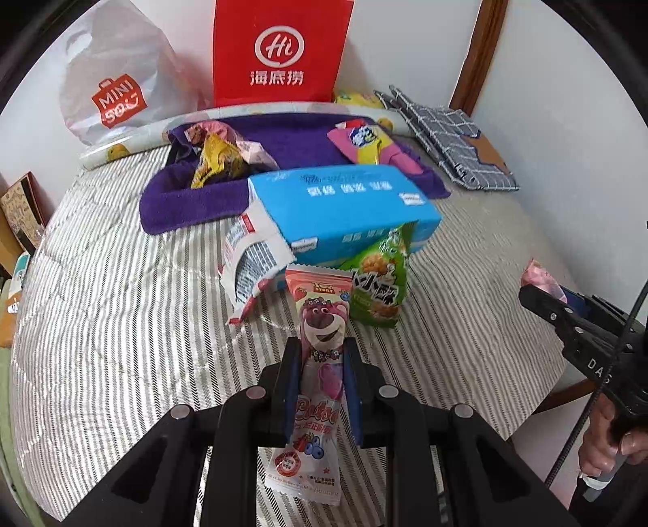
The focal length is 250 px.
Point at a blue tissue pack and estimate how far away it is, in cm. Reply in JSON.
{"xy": [329, 213], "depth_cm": 17.3}
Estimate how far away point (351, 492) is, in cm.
12.1
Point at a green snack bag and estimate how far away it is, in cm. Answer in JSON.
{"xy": [379, 269], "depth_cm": 17.4}
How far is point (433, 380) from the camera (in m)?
0.175
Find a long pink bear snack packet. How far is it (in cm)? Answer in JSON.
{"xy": [304, 469], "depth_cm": 8.7}
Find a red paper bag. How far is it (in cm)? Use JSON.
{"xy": [288, 68], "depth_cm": 31.6}
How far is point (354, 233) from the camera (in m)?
0.174
